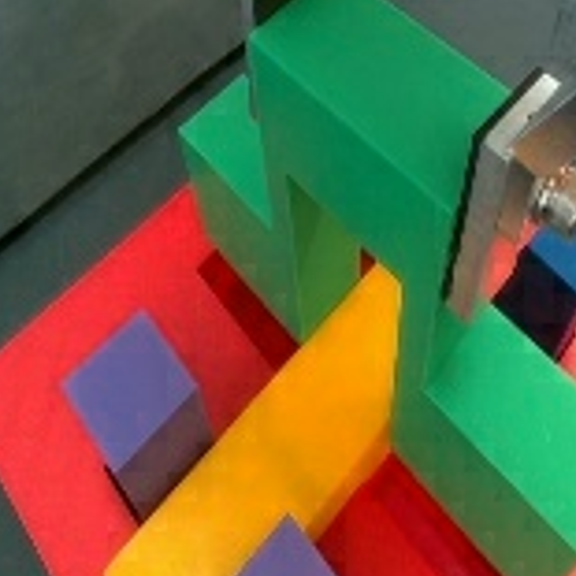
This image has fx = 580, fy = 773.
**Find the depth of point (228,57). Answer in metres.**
0.40 m.

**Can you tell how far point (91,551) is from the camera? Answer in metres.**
0.21 m.

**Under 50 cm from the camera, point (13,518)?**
Yes.

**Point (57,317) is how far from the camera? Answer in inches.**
10 in.

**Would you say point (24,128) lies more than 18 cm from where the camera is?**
Yes.

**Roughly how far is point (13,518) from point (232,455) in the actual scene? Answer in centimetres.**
14 cm.

